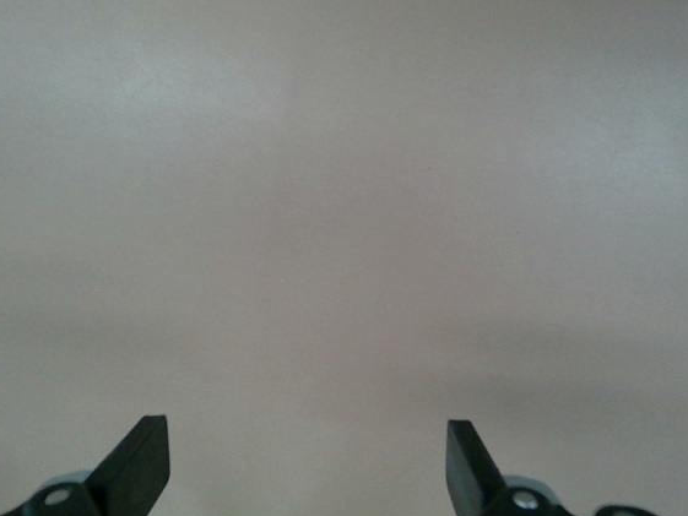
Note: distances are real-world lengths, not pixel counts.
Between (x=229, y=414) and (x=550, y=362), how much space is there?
40.8cm

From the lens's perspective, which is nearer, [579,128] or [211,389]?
[579,128]

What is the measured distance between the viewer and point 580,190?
0.551m

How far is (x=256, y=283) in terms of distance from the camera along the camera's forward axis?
583 millimetres

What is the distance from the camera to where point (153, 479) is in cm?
14.0

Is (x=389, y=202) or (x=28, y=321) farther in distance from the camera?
(x=28, y=321)

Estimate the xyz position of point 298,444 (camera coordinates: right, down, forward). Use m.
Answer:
(-0.059, 0.241, 0.613)

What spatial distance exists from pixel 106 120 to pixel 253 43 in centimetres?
19.8

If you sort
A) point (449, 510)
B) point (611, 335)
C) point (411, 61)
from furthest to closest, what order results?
point (449, 510)
point (611, 335)
point (411, 61)

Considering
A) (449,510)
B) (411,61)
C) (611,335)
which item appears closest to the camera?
(411,61)

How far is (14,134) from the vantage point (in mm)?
565

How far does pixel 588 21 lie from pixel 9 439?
0.884 m

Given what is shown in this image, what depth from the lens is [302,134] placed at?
55.3 centimetres

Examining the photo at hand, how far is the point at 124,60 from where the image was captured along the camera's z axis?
1.794 feet

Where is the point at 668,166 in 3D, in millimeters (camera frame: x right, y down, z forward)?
(375, -106, 543)

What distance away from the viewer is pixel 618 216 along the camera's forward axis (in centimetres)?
55.4

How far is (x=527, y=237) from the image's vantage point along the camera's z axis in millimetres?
562

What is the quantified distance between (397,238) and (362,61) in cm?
20.7

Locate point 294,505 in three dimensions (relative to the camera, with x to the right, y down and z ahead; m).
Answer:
(-0.065, 0.329, 0.626)

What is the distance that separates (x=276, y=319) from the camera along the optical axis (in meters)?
0.589

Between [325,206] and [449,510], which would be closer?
[325,206]

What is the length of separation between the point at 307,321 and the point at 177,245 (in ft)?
0.605

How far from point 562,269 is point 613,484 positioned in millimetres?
291
